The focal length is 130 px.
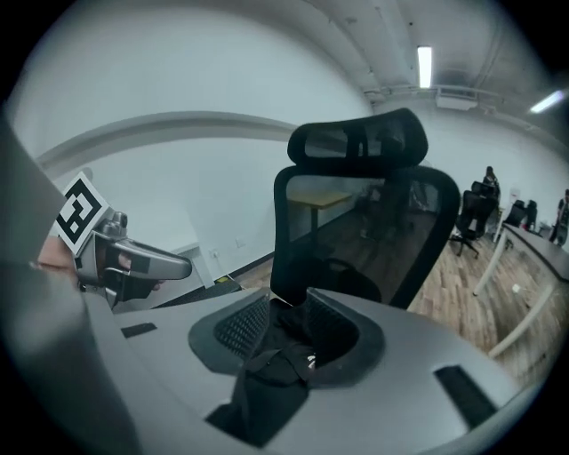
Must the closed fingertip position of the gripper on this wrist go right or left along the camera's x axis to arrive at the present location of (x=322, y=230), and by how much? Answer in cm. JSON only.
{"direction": "right", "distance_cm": 11.1}

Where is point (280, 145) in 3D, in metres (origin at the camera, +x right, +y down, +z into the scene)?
(-0.057, -0.796, 1.233)

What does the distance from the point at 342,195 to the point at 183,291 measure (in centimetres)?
134.4

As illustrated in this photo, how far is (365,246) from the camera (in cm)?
30.2

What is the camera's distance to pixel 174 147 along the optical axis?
2.237 ft

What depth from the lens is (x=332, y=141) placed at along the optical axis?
0.318 m

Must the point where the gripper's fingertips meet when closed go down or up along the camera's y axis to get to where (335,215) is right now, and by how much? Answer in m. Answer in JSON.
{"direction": "up", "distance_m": 0.077}

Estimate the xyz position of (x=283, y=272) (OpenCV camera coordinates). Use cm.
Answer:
(-1.1, 17.5, 47.0)

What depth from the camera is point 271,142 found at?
115.9 cm

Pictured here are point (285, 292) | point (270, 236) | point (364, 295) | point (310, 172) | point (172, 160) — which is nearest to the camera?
point (364, 295)

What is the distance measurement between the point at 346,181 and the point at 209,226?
1.017 m

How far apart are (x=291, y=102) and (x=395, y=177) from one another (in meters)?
1.376

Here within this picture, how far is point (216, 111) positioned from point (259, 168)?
57.7cm

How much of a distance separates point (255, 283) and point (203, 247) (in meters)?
0.571

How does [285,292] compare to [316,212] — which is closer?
[316,212]

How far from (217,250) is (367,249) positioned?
111.3 centimetres

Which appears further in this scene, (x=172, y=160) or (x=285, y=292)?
(x=172, y=160)

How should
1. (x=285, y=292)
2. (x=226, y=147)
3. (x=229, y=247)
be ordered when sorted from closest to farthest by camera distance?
(x=285, y=292) < (x=226, y=147) < (x=229, y=247)

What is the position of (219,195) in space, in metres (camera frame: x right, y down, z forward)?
(-0.527, -0.231, 0.977)

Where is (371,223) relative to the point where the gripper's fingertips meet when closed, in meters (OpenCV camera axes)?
(0.212, -0.055, 0.185)

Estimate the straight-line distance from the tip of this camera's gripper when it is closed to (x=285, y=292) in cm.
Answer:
42.5

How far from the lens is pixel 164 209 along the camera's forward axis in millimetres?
734

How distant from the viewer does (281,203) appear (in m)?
0.458

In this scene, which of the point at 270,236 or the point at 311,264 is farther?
the point at 270,236

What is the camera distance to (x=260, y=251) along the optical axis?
1.370 meters

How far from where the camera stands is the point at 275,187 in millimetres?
462

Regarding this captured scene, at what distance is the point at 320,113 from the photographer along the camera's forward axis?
1337 millimetres
